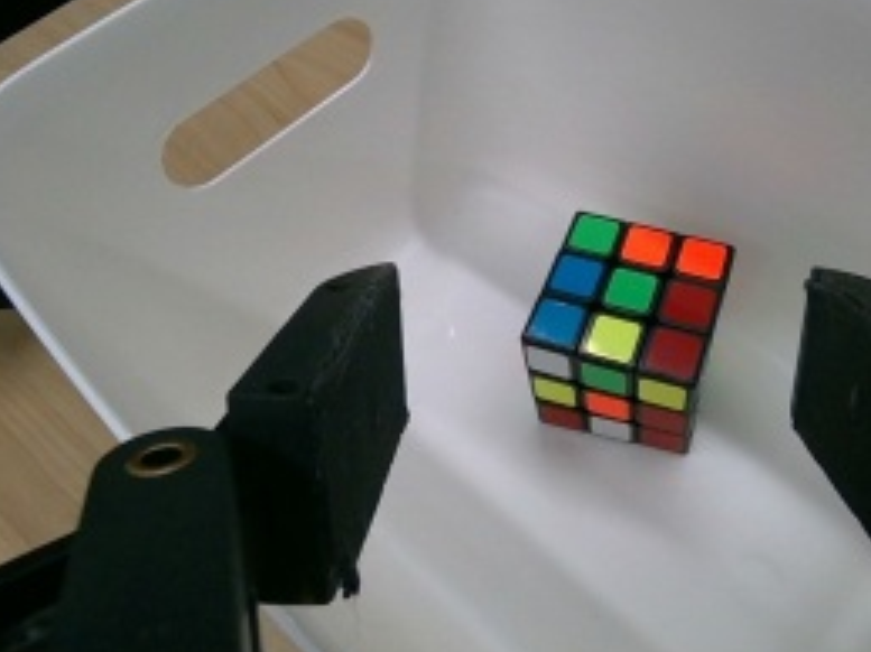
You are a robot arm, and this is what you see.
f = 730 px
If this photo were mirrored left-to-right, would the cube seen at <623, 320> then appear to the left of the oval handle cut-out seen at <311, 72>? -> Yes
With y measured downward from the top of the image, whose center has the higher y number, the cube seen at <623, 320> or the oval handle cut-out seen at <311, 72>? -> The cube
Counting items across the picture from one side, which side, left or right, should you count from for the cube seen at <623, 320> to be counted after the oval handle cut-out seen at <311, 72>? -> Left
For the part of the white bin seen at <627, 68> to be deleted by the crop, which half of the frame should be trimmed off, right or left? -> Right
With a gradient filter shading the lower part of the frame, which of the oval handle cut-out seen at <311, 72> or the cube seen at <623, 320> receives heavier shading? -> The cube
